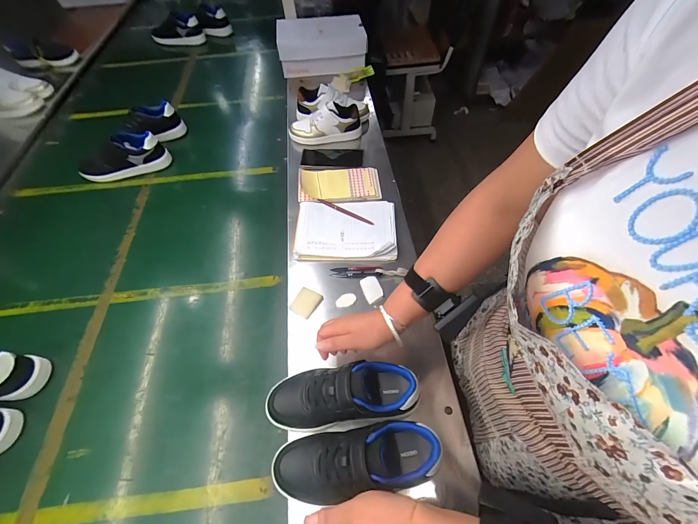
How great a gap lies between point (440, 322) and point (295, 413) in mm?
239

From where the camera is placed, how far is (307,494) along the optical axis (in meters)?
0.398

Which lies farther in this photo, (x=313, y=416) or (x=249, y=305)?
(x=249, y=305)

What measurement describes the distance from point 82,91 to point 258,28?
71.1cm

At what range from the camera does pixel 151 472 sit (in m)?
0.461

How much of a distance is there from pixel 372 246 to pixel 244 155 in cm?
49.5

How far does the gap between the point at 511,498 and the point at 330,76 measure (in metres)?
1.185

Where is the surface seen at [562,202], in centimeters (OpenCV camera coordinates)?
(15.0, -4.2, 21.8)

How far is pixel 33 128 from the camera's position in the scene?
0.961 meters

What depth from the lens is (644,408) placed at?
164mm

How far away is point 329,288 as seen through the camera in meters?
0.600

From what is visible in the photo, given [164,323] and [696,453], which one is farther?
[164,323]

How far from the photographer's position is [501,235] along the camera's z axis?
14.16 inches

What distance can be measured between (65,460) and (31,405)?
0.134 m

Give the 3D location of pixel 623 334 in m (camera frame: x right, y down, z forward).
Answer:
(0.158, 0.042, 0.178)

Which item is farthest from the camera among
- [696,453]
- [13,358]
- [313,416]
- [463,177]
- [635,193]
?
[463,177]

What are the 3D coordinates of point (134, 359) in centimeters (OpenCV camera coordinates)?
(-40.7, 18.4, 58.8)

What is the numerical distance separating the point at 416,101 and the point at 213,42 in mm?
1047

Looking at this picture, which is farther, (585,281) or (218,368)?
(218,368)

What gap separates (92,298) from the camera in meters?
0.635

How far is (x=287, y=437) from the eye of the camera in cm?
48.4

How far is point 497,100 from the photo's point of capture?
2097 mm

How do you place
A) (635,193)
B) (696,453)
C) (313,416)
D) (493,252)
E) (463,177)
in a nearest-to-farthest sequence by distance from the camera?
1. (696,453)
2. (635,193)
3. (493,252)
4. (313,416)
5. (463,177)
